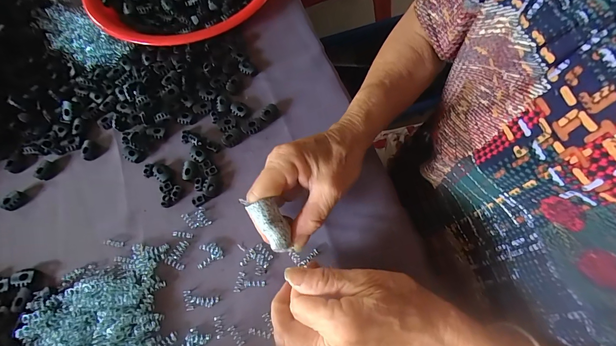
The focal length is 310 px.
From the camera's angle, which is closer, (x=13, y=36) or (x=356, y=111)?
(x=356, y=111)

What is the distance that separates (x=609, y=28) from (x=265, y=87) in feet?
0.974

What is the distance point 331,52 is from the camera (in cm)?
68.6

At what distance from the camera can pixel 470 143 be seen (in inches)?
9.98

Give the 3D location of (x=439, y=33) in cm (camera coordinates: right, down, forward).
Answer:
(12.8, -13.6, 30.3)

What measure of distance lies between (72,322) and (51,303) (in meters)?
0.033

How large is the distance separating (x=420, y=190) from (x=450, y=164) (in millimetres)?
158

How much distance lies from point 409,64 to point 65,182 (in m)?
0.383

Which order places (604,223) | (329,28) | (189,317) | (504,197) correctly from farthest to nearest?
1. (329,28)
2. (189,317)
3. (504,197)
4. (604,223)

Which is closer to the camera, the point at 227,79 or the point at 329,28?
the point at 227,79

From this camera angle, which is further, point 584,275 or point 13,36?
point 13,36

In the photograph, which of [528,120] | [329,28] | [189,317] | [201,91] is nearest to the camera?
[528,120]

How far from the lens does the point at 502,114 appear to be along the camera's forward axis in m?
0.218

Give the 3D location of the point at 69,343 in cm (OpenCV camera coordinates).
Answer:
(-20.0, 14.3, 26.1)

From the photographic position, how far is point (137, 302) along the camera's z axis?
27.9 centimetres

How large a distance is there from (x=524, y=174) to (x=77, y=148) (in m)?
0.425

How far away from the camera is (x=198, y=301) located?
28.3 cm

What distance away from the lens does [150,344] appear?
267 mm

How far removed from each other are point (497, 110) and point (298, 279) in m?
0.188

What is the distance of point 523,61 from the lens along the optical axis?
0.207 m

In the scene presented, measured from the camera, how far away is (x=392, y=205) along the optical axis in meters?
0.304

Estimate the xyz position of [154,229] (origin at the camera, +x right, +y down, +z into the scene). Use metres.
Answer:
(-0.154, 0.057, 0.311)

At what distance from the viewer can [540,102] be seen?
0.622 feet
